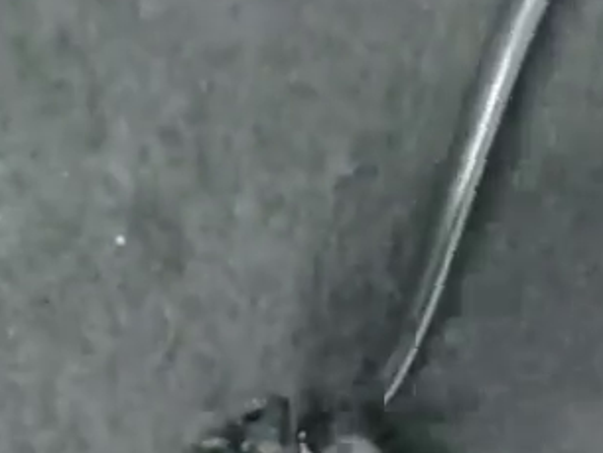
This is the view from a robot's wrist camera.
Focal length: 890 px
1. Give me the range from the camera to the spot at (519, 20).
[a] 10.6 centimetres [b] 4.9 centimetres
[a] 10.6 centimetres
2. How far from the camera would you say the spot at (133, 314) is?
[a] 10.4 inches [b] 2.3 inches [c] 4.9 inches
[c] 4.9 inches
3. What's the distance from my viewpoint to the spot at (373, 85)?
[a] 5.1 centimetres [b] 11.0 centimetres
[b] 11.0 centimetres
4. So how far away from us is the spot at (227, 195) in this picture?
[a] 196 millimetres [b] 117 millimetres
[b] 117 millimetres
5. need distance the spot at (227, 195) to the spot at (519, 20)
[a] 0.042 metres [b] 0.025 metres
[a] 0.042 metres
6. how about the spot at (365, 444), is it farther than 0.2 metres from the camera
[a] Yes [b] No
[b] No
